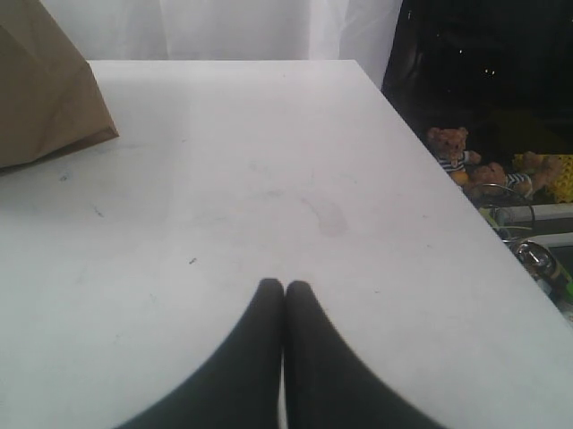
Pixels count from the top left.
<question>Point (355,85) is how far from the camera?</question>
<answer>60.7 centimetres.</answer>
<question>So which is further, point (23,150) or point (278,338)?</question>
<answer>Point (23,150).</answer>
<question>Where along the depth axis is point (49,316), counting from the camera?</question>
<answer>29.1 centimetres.</answer>
<question>Tell me the distance from the viewpoint to point (539,389).</question>
<answer>25.4 centimetres.</answer>
<question>Work out how far point (539,389) is from point (431,250).</question>
<answer>11.7 centimetres.</answer>
<question>Between point (402,319) and point (431,250), which is nearer the lens?</question>
<answer>Point (402,319).</answer>
